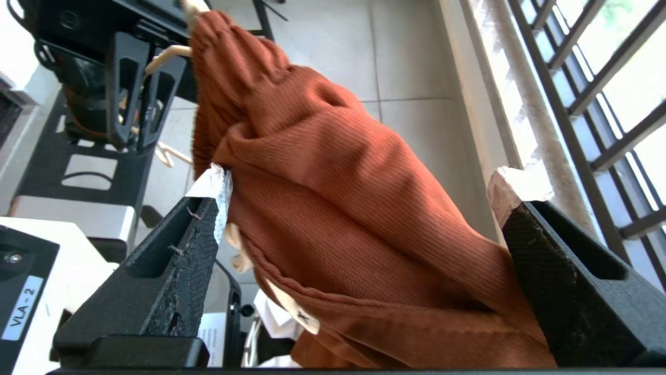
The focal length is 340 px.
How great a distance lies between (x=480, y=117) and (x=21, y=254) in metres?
0.949

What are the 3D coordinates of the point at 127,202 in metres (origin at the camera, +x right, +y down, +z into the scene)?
(-0.315, 0.019, 0.509)

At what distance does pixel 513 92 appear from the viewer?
0.777 meters

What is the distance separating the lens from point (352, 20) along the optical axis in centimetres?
135.8

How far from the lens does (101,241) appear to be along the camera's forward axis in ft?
1.549

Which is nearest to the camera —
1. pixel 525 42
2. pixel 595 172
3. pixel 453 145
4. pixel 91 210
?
pixel 91 210

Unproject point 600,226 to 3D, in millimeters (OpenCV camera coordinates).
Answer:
(455, 63, 583)

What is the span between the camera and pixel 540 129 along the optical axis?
2.368 feet

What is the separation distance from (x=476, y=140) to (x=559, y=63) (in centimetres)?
28.3

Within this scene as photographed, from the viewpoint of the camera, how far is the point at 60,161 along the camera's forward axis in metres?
0.515

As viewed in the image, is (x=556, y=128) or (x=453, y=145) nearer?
(x=556, y=128)

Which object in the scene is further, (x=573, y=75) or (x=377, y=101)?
(x=377, y=101)

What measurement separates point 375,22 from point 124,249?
48.29 inches

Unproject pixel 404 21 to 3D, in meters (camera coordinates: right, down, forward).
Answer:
(0.266, -0.658, 1.322)

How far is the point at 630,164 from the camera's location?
1.948 ft

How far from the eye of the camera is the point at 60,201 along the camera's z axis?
48.6 cm

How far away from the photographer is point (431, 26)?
128.9cm

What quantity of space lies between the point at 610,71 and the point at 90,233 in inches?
33.58

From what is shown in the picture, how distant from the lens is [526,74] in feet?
2.599

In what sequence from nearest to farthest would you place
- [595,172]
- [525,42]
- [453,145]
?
[595,172] → [525,42] → [453,145]

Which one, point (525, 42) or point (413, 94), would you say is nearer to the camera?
point (525, 42)

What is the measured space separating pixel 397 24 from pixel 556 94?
796mm

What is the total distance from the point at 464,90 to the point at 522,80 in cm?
25.2
